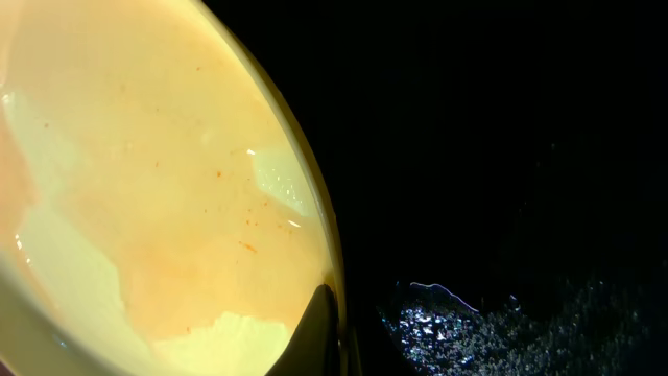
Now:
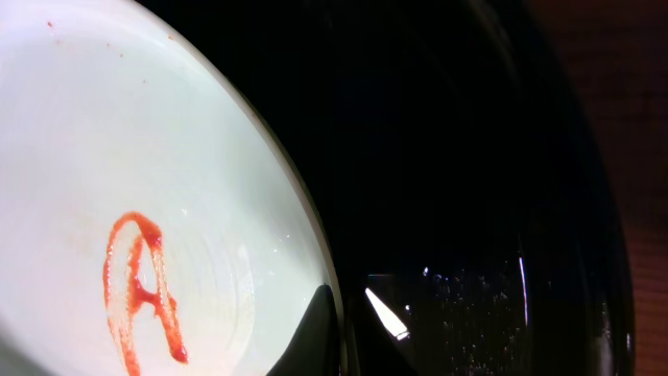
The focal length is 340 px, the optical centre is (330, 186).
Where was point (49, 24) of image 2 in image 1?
out of view
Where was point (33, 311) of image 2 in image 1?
[80, 13]
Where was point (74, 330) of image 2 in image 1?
[135, 41]
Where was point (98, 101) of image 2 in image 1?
out of view
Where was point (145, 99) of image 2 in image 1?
out of view
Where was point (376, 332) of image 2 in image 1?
on the gripper
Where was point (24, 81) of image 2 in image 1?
out of view
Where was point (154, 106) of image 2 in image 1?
out of view
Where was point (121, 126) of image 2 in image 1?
out of view
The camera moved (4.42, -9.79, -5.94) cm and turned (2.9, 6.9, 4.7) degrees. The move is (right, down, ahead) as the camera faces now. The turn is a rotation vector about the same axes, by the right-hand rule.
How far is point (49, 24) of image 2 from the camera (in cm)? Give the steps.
Match in image 1: out of view, so can't triangulate
Depth ~ 11.1 cm
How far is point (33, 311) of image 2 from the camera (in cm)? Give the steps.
Match in image 1: (80, 13)
Lens distortion: small
Without the rotation = (80, 13) rotated by (-2.9, -6.9, -4.7) degrees = (3, 41)
Shift in y = 41 - 311 = -270 px
Pixels from centre = 41 - 186 = -145 px
Depth = (focal length * move down - pixels from centre * move ahead) / shift = (340 * (-9.79) - (-145) * (-5.94)) / (-270) = (-3328.6 - 861.3) / (-270) = -4189.9 / (-270) = 15.5 cm
